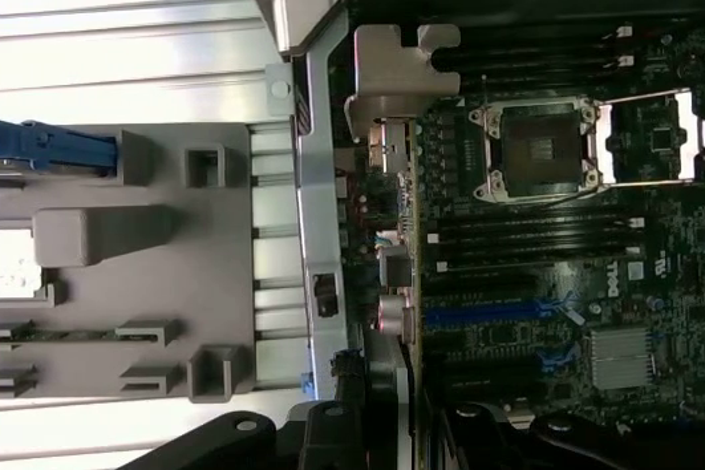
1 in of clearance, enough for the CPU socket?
No.
